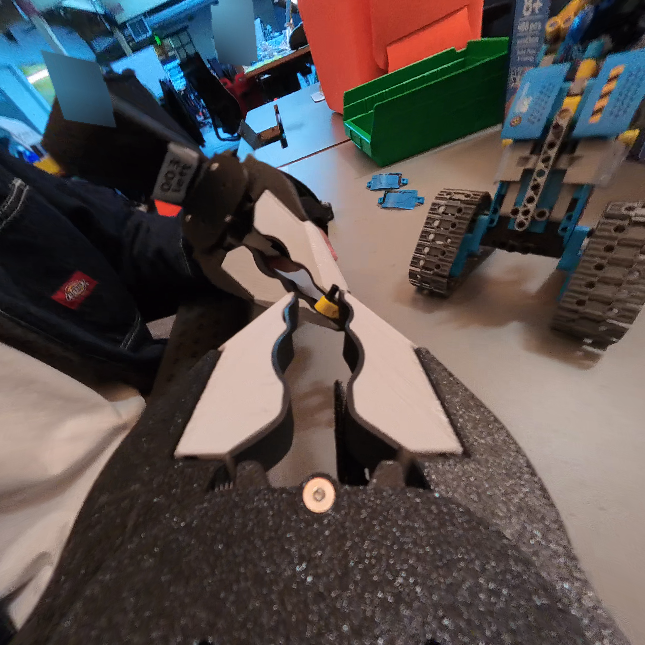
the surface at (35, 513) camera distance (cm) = 23.4
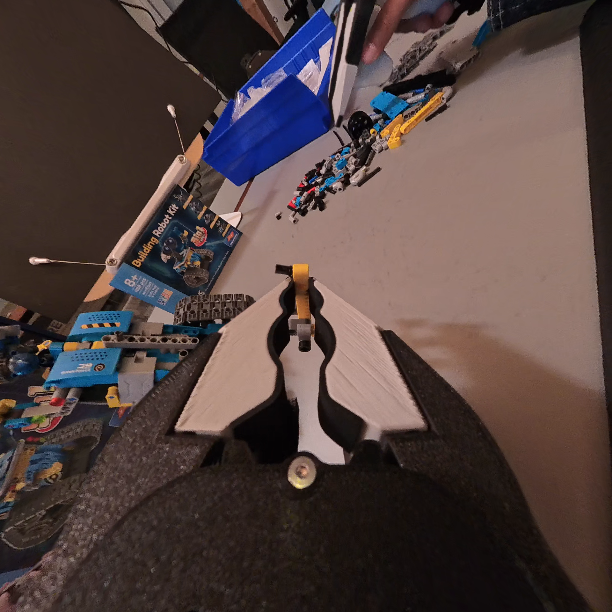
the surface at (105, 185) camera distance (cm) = 37.5
